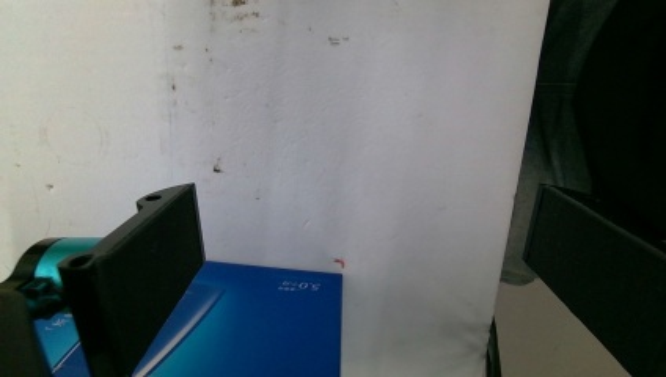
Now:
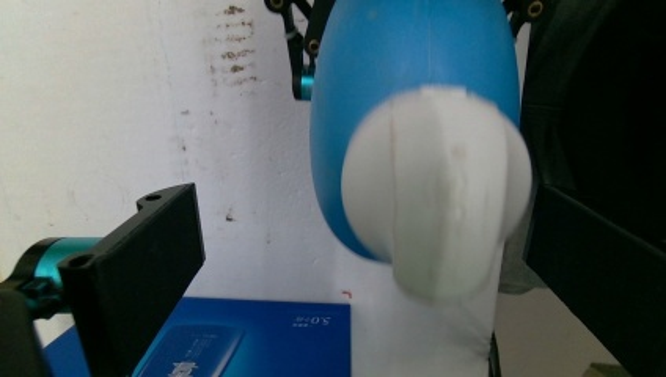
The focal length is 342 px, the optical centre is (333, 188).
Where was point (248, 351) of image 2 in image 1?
[227, 308]
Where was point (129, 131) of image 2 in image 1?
[115, 64]
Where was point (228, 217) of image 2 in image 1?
[216, 168]
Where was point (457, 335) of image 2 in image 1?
[456, 316]
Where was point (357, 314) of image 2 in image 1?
[349, 287]
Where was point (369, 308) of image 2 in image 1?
[363, 281]
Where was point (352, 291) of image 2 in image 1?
[345, 260]
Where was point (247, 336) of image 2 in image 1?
[226, 295]
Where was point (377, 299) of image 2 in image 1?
[372, 270]
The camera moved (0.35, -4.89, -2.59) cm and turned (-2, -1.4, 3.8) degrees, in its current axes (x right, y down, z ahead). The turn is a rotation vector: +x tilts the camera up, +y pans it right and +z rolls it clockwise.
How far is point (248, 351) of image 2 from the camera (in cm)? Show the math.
Same point in image 1: (227, 308)
Lens distortion: small
Corrected for the turn = (227, 308) rotated by (2, 1.4, -3.8) degrees = (245, 300)
Parallax in y = 300 − 351 = -51 px
Pixels from centre = 300 − 188 = 112 px
Depth = (focal length × move down − pixels from centre × move ahead) / parallax = (342 × (-4.89) − 112 × (-2.59)) / (-51) = (-1672.38 − (-290.08)) / (-51) = -1382.3 / (-51) = 27.1 cm
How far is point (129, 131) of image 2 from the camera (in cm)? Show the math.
Same point in image 1: (115, 64)
Lens distortion: small
Corrected for the turn = (115, 64) rotated by (2, 1.4, -3.8) degrees = (116, 67)
Parallax in y = 67 − 131 = -64 px
Pixels from centre = 67 − 188 = -121 px
Depth = (focal length × move down − pixels from centre × move ahead) / parallax = (342 × (-4.89) − (-121) × (-2.59)) / (-64) = (-1672.38 − 313.39) / (-64) = -1985.77 / (-64) = 31.0 cm
